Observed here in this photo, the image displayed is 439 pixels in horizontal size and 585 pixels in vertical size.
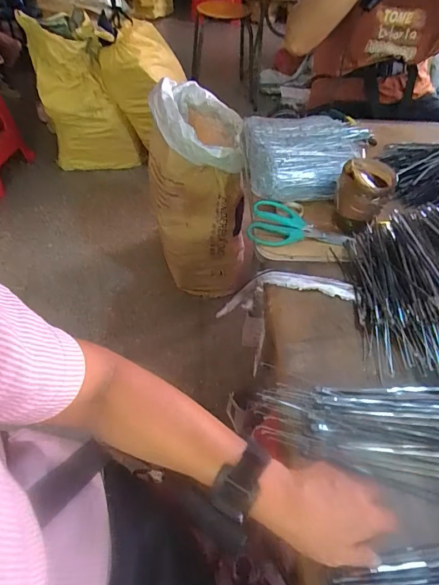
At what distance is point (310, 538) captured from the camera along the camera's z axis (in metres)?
0.324

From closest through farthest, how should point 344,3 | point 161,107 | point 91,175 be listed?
point 344,3
point 161,107
point 91,175

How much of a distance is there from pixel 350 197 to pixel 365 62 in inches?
23.94

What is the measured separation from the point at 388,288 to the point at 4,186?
5.061ft

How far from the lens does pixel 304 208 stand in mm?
743

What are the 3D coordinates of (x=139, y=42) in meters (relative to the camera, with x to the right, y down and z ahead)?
(-0.254, -0.799, 1.238)

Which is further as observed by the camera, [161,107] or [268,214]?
[161,107]

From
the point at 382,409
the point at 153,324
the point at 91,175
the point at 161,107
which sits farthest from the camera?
the point at 91,175

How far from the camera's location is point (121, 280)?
1.369m

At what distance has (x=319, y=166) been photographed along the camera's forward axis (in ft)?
2.299

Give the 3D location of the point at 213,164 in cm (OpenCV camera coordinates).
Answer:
(-1.5, -33.0, 100.2)

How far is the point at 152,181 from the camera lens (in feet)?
3.794

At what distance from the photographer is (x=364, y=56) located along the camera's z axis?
98.9 cm

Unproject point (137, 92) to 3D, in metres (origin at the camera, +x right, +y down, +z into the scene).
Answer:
(-0.286, -0.698, 1.356)

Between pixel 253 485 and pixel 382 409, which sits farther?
pixel 382 409

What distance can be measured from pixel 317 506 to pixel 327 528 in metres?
0.017

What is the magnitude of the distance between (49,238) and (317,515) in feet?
4.584

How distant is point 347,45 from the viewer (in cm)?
95.3

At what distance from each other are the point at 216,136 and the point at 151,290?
1.763 ft

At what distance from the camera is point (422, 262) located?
0.551 meters

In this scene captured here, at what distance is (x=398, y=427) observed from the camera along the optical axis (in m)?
0.456

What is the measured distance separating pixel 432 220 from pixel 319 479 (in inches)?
16.56

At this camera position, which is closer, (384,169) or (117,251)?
(384,169)
